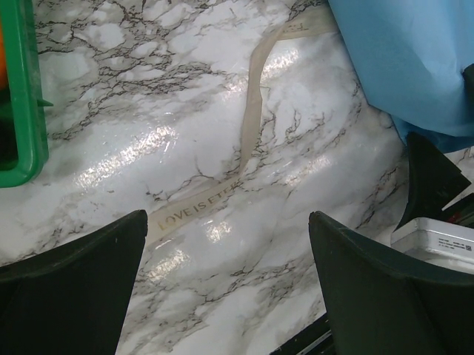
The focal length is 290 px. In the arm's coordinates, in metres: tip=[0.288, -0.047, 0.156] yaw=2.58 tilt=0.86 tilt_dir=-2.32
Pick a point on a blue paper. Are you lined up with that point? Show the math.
Blue paper: at (410, 47)
Where the gripper would land if lowered straight down: (202, 195)
Gap right in the image ≈ 0.167 m
Gap up in the image ≈ 0.127 m
Image right, in the arm's axes = (cos(yaw), sin(yaw)) = (cos(2.58), sin(2.58)) = (-0.846, 0.533)
Image up, in the arm's axes = (-sin(yaw), cos(yaw)) = (-0.533, -0.846)
Move = gap right · image right + gap up · image up = 0.167 · (-0.846, 0.533) + 0.127 · (-0.533, -0.846) = (-0.209, -0.018) m
New position = tip + move = (0.288, -0.047) + (-0.209, -0.018) = (0.079, -0.065) m
Length of the move = √((-0.209)² + (-0.018)²) = 0.210 m
Lined up (within 0.02 m)? 0.210 ≥ 0.02, so no
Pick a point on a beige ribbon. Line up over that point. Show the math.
Beige ribbon: at (316, 21)
Where the gripper would land if lowered straight down: (202, 195)
Gap right in the image ≈ 0.118 m
Gap up in the image ≈ 0.178 m
Image right, in the arm's axes = (cos(yaw), sin(yaw)) = (cos(2.58), sin(2.58)) = (-0.846, 0.533)
Image up, in the arm's axes = (-sin(yaw), cos(yaw)) = (-0.533, -0.846)
Move = gap right · image right + gap up · image up = 0.118 · (-0.846, 0.533) + 0.178 · (-0.533, -0.846) = (-0.195, -0.088) m
New position = tip + move = (0.288, -0.047) + (-0.195, -0.088) = (0.093, -0.135) m
Length of the move = √((-0.195)² + (-0.088)²) = 0.214 m
Lined up before moving (within 0.02 m)? 0.214 ≥ 0.02, so no
